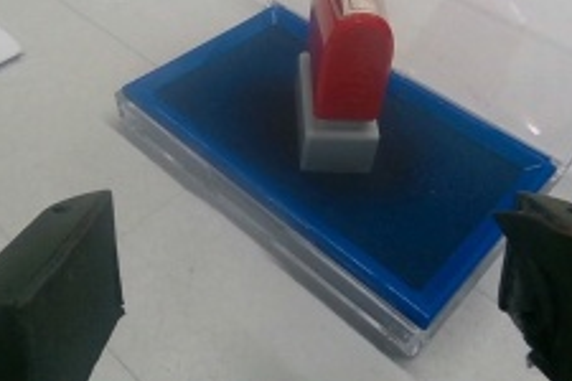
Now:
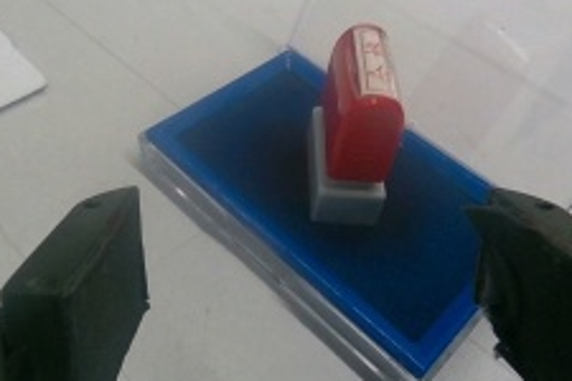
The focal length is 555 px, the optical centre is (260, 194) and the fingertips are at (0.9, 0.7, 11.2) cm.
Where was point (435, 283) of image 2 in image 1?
[438, 228]
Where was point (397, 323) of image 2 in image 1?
[399, 273]
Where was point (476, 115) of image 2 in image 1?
[476, 65]
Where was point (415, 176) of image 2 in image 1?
[413, 121]
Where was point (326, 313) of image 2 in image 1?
[322, 268]
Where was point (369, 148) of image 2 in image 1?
[356, 77]
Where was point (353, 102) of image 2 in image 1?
[336, 25]
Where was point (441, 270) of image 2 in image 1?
[444, 215]
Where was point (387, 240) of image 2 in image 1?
[384, 185]
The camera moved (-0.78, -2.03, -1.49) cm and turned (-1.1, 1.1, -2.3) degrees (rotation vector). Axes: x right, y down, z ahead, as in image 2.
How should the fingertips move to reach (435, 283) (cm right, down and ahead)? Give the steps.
In image 1: (438, 228)
Lens distortion: small
With the camera's turn undone = (438, 228) rotated by (1.1, -1.1, 2.3) degrees = (425, 224)
Disparity in y = 224 - 283 = -59 px
Pixels from centre = 224 - 194 = 30 px
Depth = (focal length × move down - pixels from centre × move ahead) / disparity = (555 × (-2.03) - 30 × (-1.49)) / (-59) = (-1126.65 - (-44.7)) / (-59) = -1081.95 / (-59) = 18.3 cm
Right of the camera = (x - centre x) × depth / focal length = (435 - 260) × 18.3 / 555 = 5.8 cm
Down from the camera = (y - centre y) × depth / focal length = (283 - 194) × 18.3 / 555 = 2.9 cm
From the fingertips = (right, down, depth) - fingertips = (5.8, 2.9, 18.3) - (0.9, 0.7, 11.2) = (4.9, 2.2, 7.1) cm
Is that point where the fingertips would close? no
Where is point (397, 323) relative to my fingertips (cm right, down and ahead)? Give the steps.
In image 1: (399, 273)
Lens distortion: small
With the camera's turn undone = (399, 273) rotated by (1.1, -1.1, 2.3) degrees = (384, 267)
Disparity in y = 267 - 323 = -56 px
Pixels from centre = 267 - 194 = 73 px
Depth = (focal length × move down - pixels from centre × move ahead) / disparity = (555 × (-2.03) - 73 × (-1.49)) / (-56) = (-1126.65 - (-108.77)) / (-56) = -1017.88 / (-56) = 18.2 cm
Right of the camera = (x - centre x) × depth / focal length = (397 - 260) × 18.2 / 555 = 4.5 cm
Down from the camera = (y - centre y) × depth / focal length = (323 - 194) × 18.2 / 555 = 4.2 cm
From the fingertips = (right, down, depth) - fingertips = (4.5, 4.2, 18.2) - (0.9, 0.7, 11.2) = (3.6, 3.5, 7.0) cm
Is that point where the fingertips would close? no
